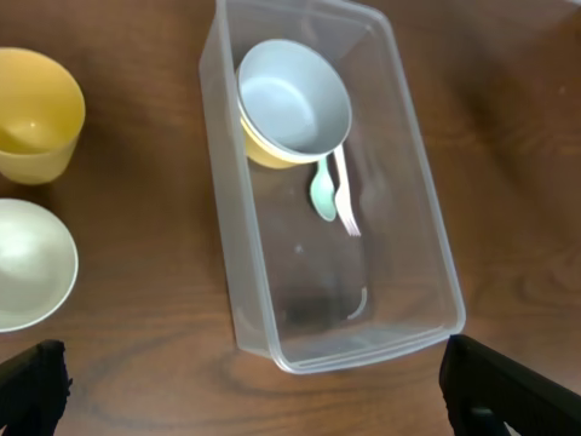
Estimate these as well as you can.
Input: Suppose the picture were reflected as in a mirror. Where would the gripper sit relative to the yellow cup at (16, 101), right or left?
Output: Left
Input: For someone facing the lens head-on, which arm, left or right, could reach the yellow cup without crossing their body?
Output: Right
